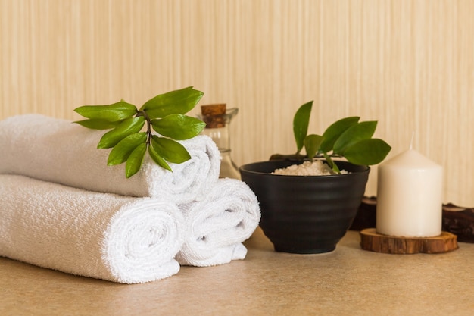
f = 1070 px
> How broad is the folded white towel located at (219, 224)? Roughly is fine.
9 centimeters.
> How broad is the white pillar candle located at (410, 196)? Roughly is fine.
7 centimeters.
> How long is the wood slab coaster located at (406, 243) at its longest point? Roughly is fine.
10 centimeters.
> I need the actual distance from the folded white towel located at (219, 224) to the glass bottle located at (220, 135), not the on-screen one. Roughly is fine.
16 centimeters.
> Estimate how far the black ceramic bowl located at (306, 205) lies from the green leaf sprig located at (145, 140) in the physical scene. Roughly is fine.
17 centimeters.
